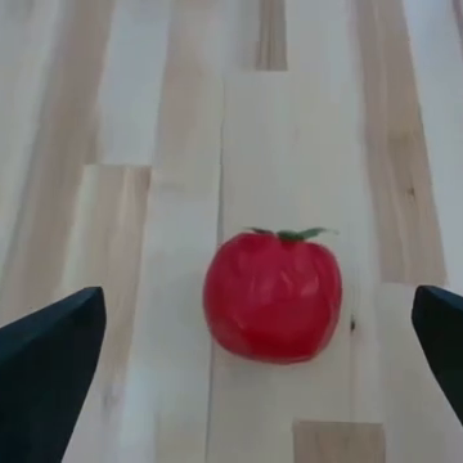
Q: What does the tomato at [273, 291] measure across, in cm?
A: 6
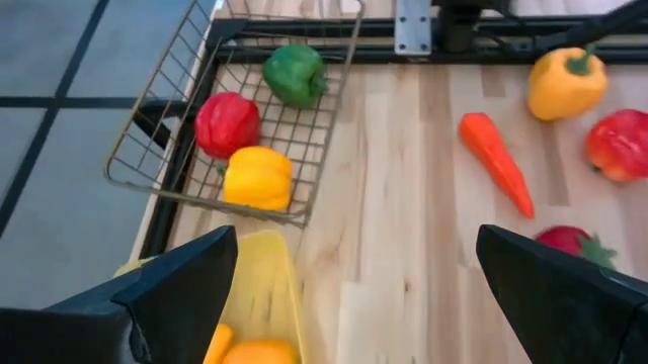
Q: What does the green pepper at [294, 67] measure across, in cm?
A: 8
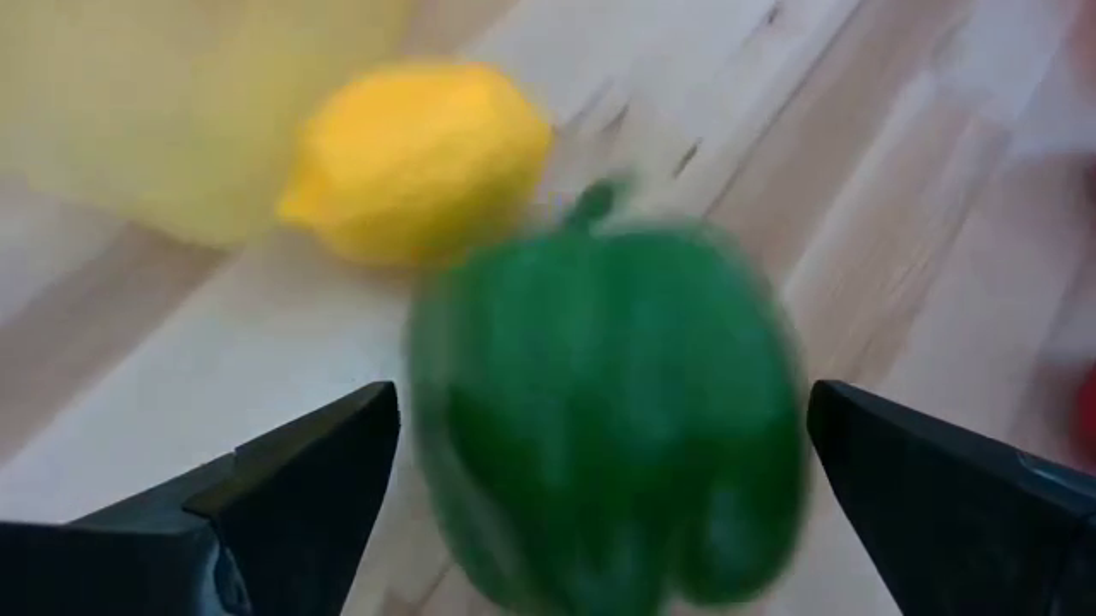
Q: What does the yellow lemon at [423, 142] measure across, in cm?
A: 6
